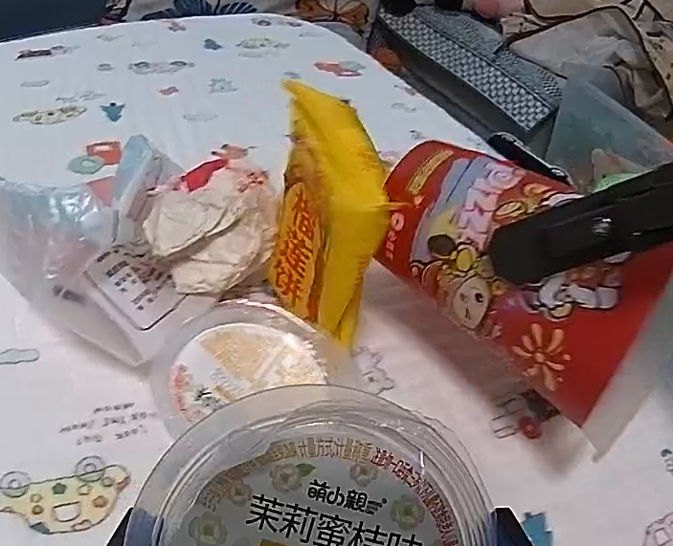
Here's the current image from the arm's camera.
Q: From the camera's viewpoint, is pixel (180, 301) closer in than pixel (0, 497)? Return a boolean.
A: False
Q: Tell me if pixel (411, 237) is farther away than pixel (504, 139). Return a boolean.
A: False
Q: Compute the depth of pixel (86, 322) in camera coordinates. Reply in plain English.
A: Pixel (86, 322) appears at a camera distance of 192 mm.
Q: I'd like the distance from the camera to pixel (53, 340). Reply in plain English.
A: In camera coordinates, pixel (53, 340) has a depth of 222 mm.
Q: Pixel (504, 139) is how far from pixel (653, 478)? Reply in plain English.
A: Taking depth into account, pixel (653, 478) and pixel (504, 139) are 853 mm apart.
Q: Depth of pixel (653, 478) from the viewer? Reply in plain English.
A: The range from the camera to pixel (653, 478) is 228 mm.
